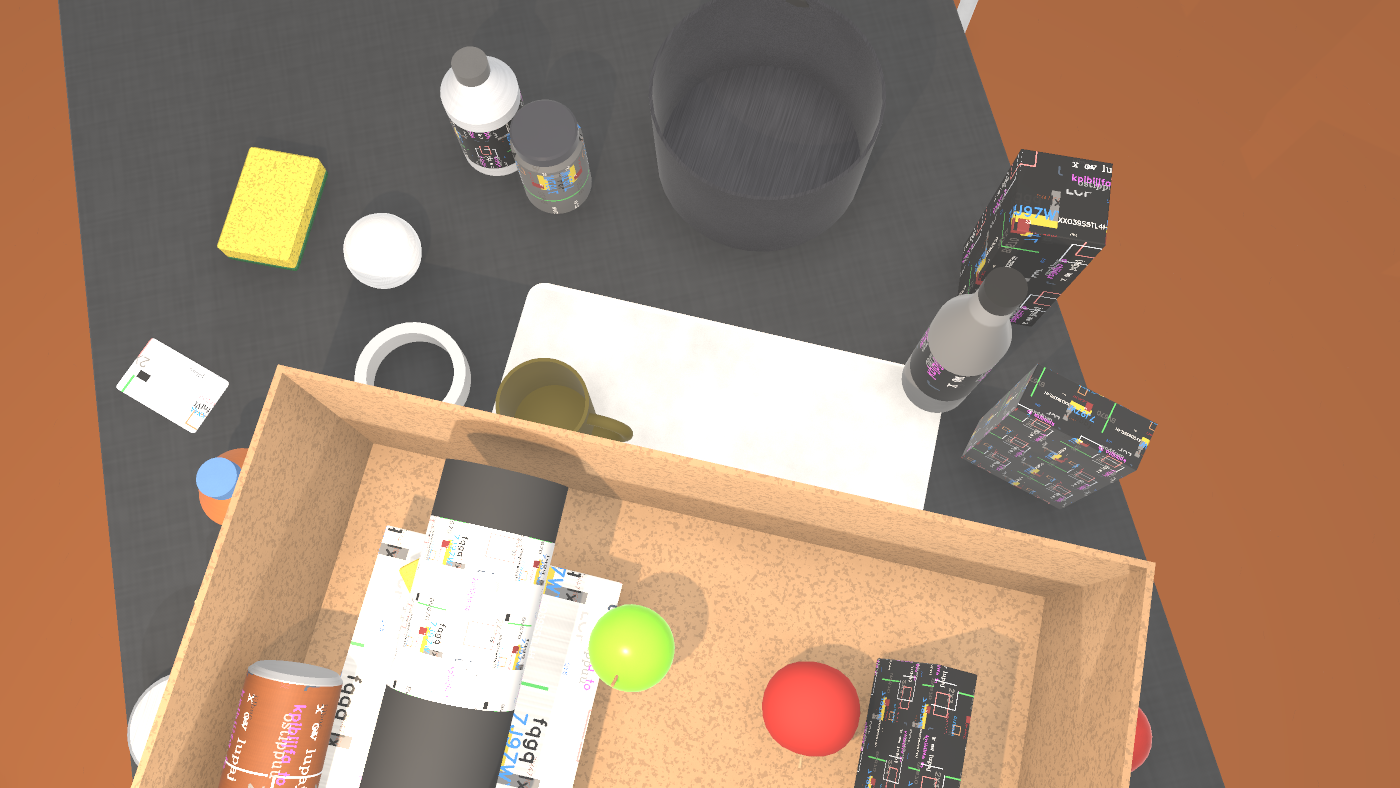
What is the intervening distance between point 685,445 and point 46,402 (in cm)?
136.7

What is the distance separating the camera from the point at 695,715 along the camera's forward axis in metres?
0.894

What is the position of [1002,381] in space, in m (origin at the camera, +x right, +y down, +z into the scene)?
(0.269, -0.011, 0.973)

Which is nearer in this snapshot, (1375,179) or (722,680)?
(722,680)

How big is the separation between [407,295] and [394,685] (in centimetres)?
39.9

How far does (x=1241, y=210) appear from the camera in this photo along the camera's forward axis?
190.5cm

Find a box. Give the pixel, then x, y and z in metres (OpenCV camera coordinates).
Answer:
(1040,227), at (0.252, -0.123, 0.810)

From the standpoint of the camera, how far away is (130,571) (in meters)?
0.927

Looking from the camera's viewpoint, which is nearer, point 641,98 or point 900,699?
point 900,699

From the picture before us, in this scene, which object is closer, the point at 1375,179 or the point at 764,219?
the point at 764,219

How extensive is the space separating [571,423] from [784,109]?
1.191ft

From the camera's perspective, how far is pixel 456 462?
0.739 meters

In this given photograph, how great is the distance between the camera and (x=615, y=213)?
101.5cm

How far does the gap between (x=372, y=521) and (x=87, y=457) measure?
43.81 inches

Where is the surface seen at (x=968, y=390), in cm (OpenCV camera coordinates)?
(22.2, -0.3, 90.3)

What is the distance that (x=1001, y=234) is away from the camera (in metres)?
0.846

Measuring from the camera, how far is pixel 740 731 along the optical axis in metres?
0.891

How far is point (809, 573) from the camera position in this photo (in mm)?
925
